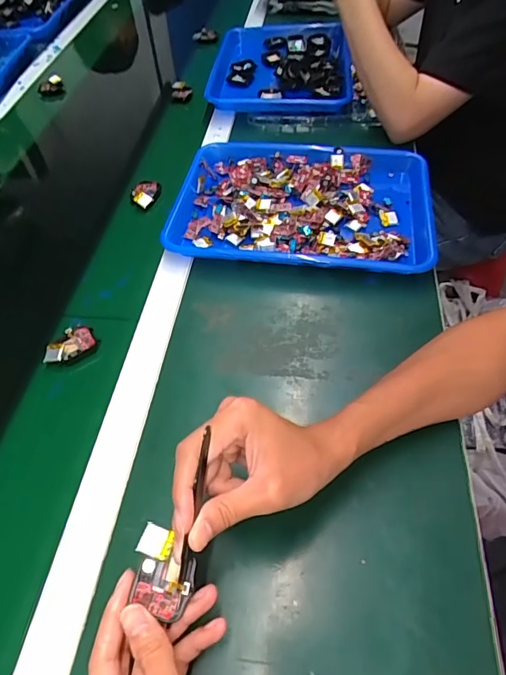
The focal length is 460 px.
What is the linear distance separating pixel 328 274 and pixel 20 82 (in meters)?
0.803

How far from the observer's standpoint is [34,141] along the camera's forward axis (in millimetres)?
2373

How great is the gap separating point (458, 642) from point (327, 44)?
1.031 m

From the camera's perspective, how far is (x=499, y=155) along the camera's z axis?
736mm

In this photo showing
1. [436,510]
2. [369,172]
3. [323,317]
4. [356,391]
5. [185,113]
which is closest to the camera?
[436,510]

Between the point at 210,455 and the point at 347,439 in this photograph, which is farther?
the point at 347,439

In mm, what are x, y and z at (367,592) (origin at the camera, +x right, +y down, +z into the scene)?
(87, 193, 349)

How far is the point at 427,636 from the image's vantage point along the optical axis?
328mm

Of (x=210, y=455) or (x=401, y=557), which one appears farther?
(x=401, y=557)

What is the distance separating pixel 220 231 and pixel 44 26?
927mm

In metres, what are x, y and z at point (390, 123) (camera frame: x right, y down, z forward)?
(0.214, -0.334, 0.720)

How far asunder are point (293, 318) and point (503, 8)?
1.538ft

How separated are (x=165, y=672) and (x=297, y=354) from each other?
0.977 ft

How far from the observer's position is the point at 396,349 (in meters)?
0.488

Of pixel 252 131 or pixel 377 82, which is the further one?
pixel 252 131

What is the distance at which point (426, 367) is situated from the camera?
39.4 centimetres

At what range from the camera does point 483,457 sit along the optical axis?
0.715m

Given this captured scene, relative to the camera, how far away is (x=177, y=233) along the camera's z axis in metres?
0.601

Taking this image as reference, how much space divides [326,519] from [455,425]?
0.474 ft

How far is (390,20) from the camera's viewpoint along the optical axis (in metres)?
0.979

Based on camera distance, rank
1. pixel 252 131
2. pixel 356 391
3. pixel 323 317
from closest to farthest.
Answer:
pixel 356 391 → pixel 323 317 → pixel 252 131

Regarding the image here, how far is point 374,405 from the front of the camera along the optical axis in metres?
0.367

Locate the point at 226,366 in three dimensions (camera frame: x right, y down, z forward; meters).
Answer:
(-0.028, 0.030, 0.477)
